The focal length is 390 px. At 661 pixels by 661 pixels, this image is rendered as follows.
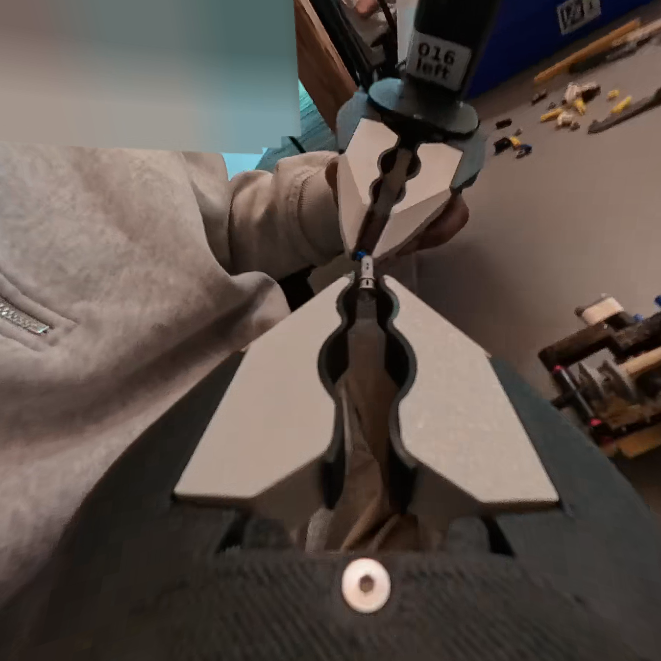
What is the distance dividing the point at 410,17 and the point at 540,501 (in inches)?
44.93

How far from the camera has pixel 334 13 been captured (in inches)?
75.59

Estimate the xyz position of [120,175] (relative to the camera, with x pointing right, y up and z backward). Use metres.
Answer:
(-0.123, 0.094, -0.248)

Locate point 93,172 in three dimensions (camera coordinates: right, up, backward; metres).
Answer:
(-0.133, 0.092, -0.238)

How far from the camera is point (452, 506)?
6.7 centimetres

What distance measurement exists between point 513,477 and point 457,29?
253 millimetres

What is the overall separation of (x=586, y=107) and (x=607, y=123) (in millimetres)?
52

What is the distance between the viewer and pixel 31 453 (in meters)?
0.181

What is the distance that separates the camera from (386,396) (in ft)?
0.962

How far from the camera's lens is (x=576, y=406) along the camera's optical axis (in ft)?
0.466

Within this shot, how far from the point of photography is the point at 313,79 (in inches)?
67.52

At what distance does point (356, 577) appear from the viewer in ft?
0.174

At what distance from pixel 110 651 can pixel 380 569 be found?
0.032m

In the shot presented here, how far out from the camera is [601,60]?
0.350m

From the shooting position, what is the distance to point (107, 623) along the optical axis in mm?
51

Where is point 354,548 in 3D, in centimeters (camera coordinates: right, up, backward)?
(1.6, -12.0, -22.4)

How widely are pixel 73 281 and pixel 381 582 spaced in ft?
0.687

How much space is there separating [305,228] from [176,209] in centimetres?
13.4
